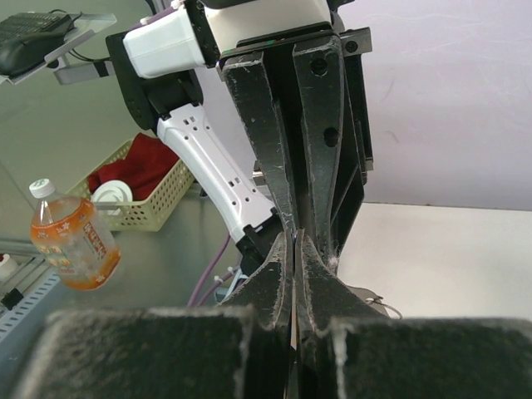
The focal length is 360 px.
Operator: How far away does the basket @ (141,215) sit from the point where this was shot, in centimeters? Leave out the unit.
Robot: 71.2
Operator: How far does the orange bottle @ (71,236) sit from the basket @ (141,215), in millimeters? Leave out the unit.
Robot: 164
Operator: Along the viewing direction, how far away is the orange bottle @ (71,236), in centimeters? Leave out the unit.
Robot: 55.6
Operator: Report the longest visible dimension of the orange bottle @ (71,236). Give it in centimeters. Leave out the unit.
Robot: 19.7
